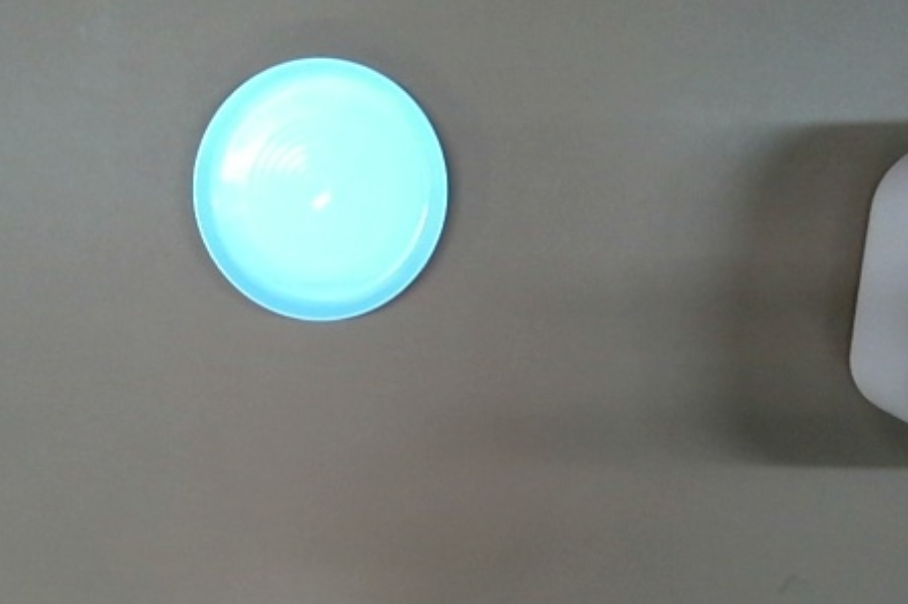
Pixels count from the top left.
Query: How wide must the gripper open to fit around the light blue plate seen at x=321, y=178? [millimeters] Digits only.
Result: 184
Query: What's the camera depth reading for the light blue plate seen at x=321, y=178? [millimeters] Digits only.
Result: 572
